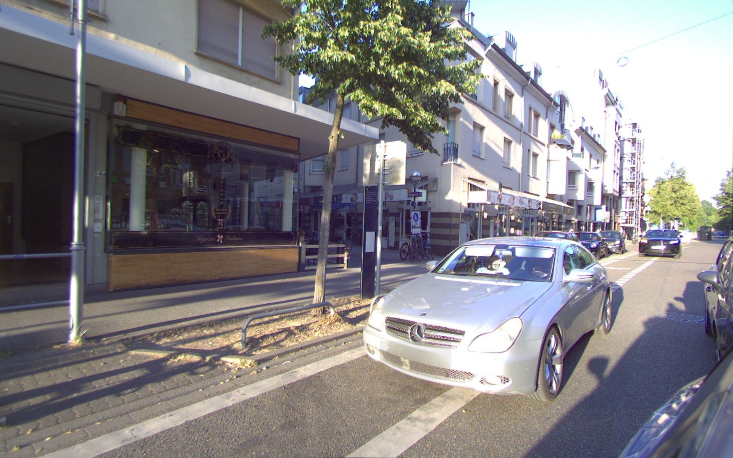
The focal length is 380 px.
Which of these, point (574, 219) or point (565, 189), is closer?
point (565, 189)

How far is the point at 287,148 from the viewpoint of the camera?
405 inches

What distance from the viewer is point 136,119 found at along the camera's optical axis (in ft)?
24.3

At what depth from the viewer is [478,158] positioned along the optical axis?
19110mm

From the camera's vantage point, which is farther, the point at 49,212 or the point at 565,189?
the point at 565,189

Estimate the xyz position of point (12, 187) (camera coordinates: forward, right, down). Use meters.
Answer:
(10.53, -9.71, -0.98)

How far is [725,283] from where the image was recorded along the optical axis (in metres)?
3.92

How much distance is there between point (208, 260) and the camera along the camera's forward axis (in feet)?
28.3

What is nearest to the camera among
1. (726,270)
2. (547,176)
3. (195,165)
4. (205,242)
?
(726,270)

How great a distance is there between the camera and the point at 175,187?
17.4m

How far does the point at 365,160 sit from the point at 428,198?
11.8 m

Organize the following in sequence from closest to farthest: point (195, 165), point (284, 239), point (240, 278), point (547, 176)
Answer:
1. point (240, 278)
2. point (284, 239)
3. point (195, 165)
4. point (547, 176)

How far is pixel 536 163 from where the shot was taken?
87.6ft

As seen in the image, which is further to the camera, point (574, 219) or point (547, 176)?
point (574, 219)

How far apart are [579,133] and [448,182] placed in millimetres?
24348

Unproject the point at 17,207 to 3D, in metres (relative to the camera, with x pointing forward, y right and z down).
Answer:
(10.38, -9.42, -0.44)

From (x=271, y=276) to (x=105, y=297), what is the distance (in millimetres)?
3744

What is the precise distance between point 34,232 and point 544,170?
28178 millimetres

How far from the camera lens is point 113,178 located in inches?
285

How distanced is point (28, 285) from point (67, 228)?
2726mm

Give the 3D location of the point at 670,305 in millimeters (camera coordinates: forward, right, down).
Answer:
(7226, 5896, 1493)

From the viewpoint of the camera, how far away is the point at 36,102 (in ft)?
20.9

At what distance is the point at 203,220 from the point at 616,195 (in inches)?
2100
